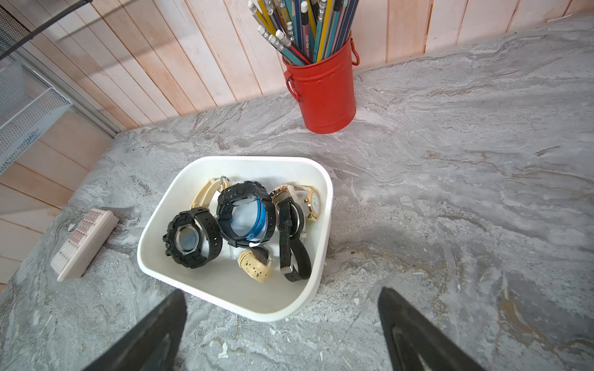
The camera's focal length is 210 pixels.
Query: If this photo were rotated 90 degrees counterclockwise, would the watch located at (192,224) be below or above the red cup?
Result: below
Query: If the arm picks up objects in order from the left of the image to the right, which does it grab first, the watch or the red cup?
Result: the watch
